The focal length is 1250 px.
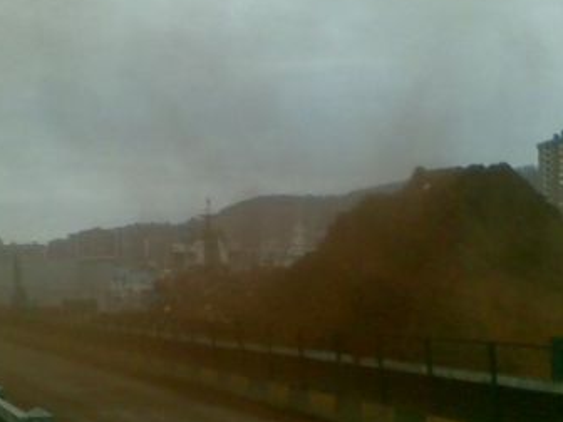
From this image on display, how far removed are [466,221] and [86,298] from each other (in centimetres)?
2395

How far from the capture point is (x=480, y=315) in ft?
115

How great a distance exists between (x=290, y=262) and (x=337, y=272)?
16.4ft

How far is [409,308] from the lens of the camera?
123 feet

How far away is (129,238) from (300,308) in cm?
2375

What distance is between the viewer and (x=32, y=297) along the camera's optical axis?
71.3 meters

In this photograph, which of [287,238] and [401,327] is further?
[287,238]

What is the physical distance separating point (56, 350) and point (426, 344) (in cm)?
3029

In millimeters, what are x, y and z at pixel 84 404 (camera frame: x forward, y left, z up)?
(24882, 3941, -3874)

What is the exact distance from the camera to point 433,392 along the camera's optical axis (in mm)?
17927

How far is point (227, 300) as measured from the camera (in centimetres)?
4675

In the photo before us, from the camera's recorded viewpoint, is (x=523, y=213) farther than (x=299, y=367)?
Yes

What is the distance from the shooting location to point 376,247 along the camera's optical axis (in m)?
40.9

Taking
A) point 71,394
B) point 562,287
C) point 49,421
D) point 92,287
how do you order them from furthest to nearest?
point 92,287 → point 562,287 → point 71,394 → point 49,421

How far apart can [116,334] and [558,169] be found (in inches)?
623

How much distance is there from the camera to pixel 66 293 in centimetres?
6522

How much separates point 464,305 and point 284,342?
32.5 ft

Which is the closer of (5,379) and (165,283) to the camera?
(5,379)

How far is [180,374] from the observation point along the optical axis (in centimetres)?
3212

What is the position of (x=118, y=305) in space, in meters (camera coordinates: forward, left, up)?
(49.27, 6.45, -3.74)

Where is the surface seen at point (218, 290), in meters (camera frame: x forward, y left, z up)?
(48.00, 2.41, -3.06)

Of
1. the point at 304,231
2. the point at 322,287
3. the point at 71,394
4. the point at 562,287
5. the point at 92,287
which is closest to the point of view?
the point at 71,394
